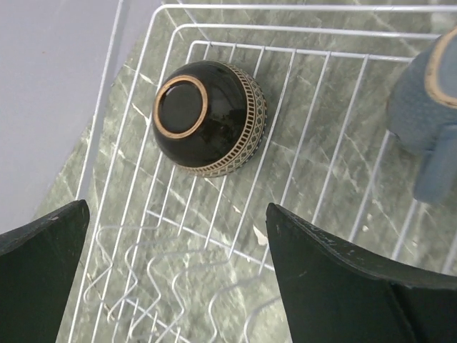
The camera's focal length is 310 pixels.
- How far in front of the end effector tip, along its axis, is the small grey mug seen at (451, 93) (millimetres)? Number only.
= 41
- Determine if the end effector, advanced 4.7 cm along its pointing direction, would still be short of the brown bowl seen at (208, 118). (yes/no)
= yes
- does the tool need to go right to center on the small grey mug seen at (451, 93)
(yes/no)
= yes
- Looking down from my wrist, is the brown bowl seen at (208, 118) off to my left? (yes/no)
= no
